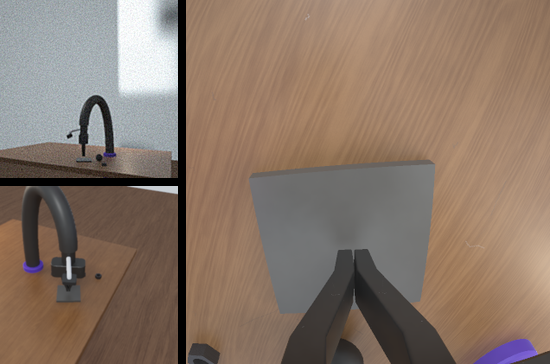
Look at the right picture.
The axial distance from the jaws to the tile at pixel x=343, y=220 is 17 mm.
